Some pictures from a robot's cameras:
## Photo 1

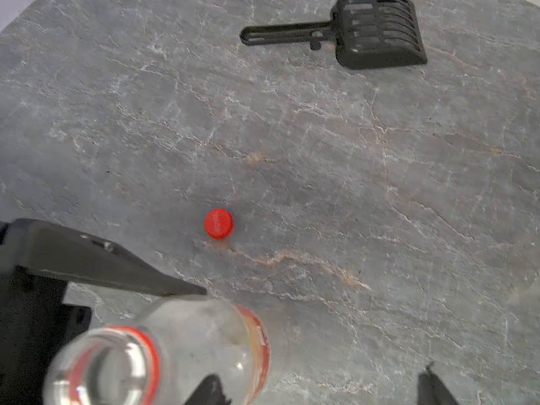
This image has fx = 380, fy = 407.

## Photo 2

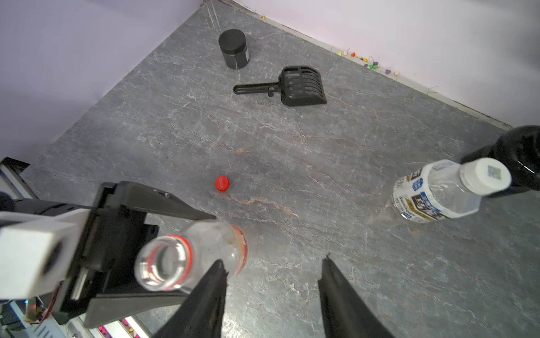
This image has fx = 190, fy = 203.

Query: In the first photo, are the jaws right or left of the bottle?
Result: Right
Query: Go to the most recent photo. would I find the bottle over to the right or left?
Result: Left
